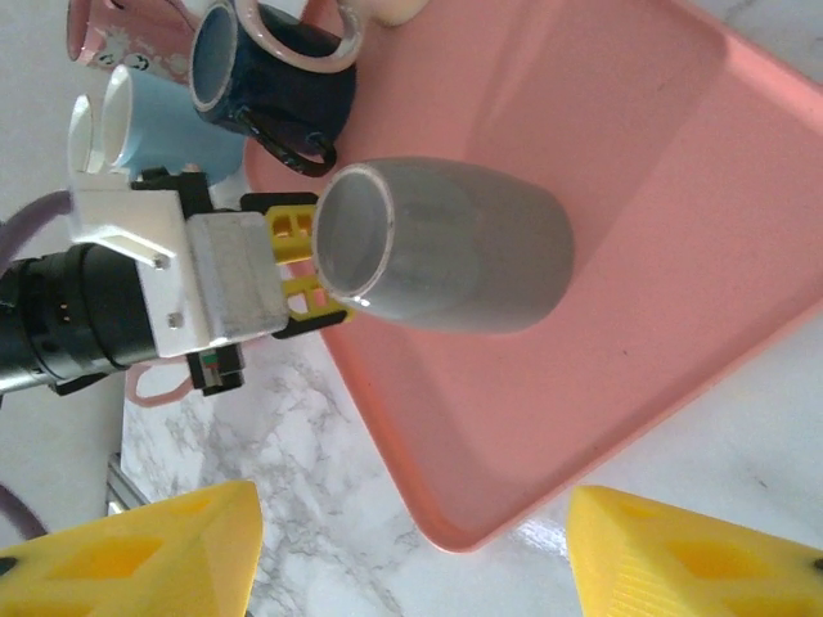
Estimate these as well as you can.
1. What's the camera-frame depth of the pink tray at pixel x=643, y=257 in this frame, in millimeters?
215
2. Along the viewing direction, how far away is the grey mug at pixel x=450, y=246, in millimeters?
193
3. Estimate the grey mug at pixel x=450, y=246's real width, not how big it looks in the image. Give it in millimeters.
71
